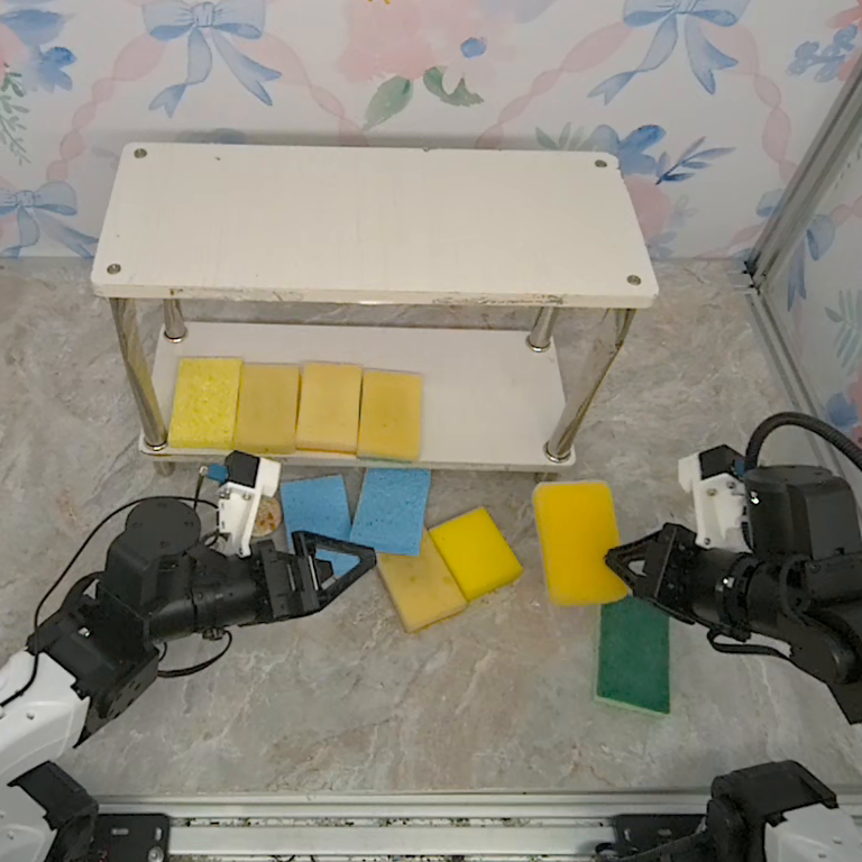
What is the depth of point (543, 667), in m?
0.870
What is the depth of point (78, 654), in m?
0.599
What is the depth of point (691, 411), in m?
1.075
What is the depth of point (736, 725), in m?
0.834
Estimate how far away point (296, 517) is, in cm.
96.0
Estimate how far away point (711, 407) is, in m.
1.075
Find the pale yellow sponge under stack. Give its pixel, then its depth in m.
(424, 590), 0.901 m
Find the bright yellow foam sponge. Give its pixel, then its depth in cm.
(473, 547), 93.3 cm
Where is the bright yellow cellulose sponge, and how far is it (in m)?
(207, 399), 0.986 m
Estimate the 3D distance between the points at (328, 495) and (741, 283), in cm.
72.8
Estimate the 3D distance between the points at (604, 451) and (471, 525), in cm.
21.3
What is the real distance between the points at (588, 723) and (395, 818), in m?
0.213
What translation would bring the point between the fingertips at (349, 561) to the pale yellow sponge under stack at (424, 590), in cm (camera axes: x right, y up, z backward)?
8.7, -6.7, -14.3
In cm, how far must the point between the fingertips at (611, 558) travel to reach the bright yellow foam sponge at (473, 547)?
19.3
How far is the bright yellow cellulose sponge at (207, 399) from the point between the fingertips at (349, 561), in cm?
30.8
